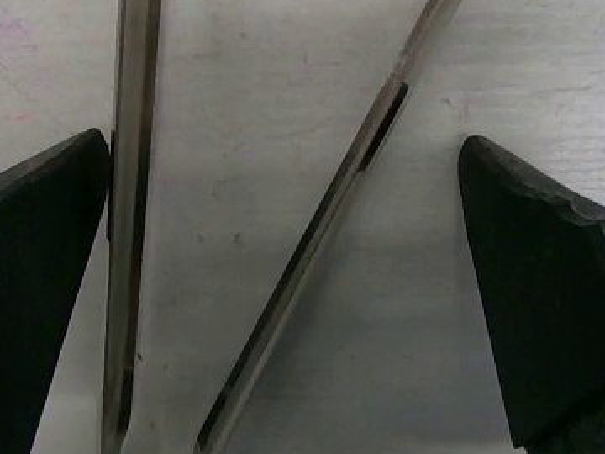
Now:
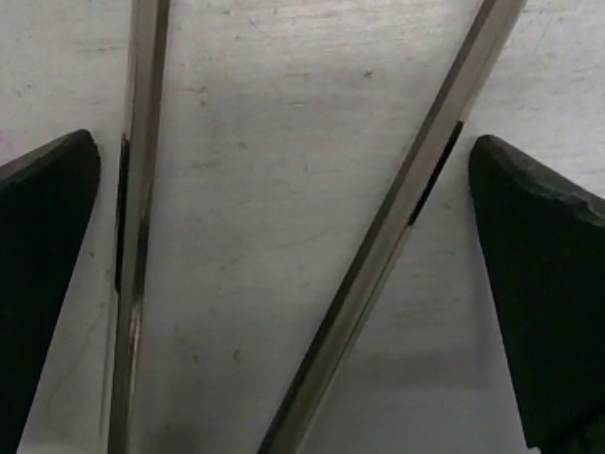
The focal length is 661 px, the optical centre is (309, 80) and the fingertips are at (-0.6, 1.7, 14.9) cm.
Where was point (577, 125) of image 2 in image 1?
[587, 22]
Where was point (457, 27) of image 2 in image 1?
out of view
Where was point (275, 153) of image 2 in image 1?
[275, 44]
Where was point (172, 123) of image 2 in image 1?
[175, 15]
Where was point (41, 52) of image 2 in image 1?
out of view
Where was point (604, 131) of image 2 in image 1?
out of view
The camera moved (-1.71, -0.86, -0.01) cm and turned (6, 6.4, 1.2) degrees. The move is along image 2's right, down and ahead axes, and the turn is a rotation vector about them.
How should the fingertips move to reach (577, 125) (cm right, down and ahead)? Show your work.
Match in image 1: (587, 22)
Lens distortion: small
Without the rotation = (587, 22) rotated by (-6, -6.4, -1.2) degrees = (502, 88)
Shift in x = 502 - 577 = -75 px
Pixels from centre = 502 - 309 = 193 px
Depth = (focal length * move right - pixels from centre * move ahead) / shift = (661 * (-1.71) - 193 * (-0.01)) / (-75) = (-1130.31 - (-1.93)) / (-75) = -1128.38 / (-75) = 15.0 cm
Right of the camera = (x - centre x) * depth / focal length = (577 - 309) * 15.0 / 661 = 6.1 cm
Down from the camera = (y - centre y) * depth / focal length = (125 - 80) * 15.0 / 661 = 1.0 cm
From the fingertips = (right, down, depth) - fingertips = (6.1, 1.0, 15.0) - (-0.6, 1.7, 14.9) = (6.7, -0.7, 0.1) cm
Between the fingers? no
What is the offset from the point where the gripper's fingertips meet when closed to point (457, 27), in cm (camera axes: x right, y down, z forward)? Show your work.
Match in image 1: out of view, so can't triangulate
Estimated depth: about 15.0 cm
Right of the camera = (x - centre x) * depth / focal length = (457 - 309) * 15.0 / 661 = 3.4 cm
Down from the camera = (y - centre y) * depth / focal length = (27 - 80) * 15.0 / 661 = -1.2 cm
From the fingertips = (right, down, depth) - fingertips = (3.4, -1.2, 15.0) - (-0.6, 1.7, 14.9) = (4.0, -2.9, 0.1) cm
Between the fingers? no
